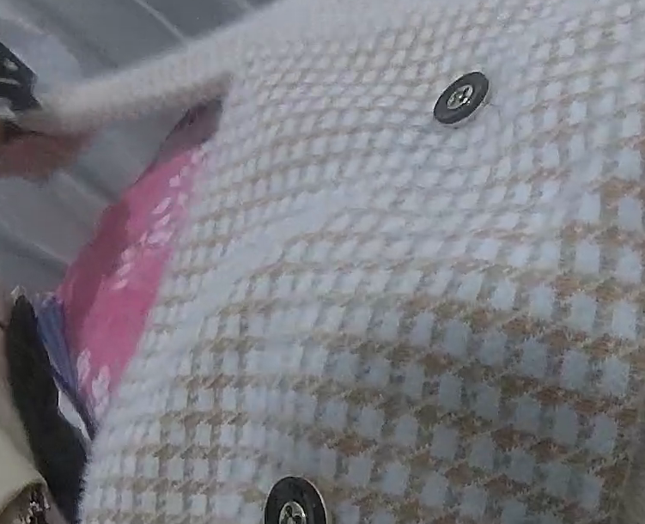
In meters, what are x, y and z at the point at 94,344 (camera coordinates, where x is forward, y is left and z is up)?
(0.430, 0.160, -0.050)

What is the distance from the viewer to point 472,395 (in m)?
0.14

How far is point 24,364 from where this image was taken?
44.1 cm

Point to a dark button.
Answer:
[297,523]

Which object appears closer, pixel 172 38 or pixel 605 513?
pixel 605 513

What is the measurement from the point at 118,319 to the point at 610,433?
1.145 ft

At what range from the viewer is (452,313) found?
0.521ft

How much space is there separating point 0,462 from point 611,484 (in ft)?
1.08

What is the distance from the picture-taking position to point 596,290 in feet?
0.47

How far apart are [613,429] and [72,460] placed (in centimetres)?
32.7

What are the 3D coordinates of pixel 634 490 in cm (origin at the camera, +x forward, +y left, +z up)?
(12.2, -6.8, -4.8)

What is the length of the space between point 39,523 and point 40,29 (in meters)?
1.18

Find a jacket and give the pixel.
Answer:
(431, 302)

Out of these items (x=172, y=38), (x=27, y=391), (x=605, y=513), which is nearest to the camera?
(x=605, y=513)

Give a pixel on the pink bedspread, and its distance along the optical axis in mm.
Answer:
[123,284], 441 mm

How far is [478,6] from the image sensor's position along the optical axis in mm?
282

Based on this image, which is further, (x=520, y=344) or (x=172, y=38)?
(x=172, y=38)

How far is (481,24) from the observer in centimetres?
27.2

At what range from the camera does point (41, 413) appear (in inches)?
15.60

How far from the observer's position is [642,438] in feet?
0.41
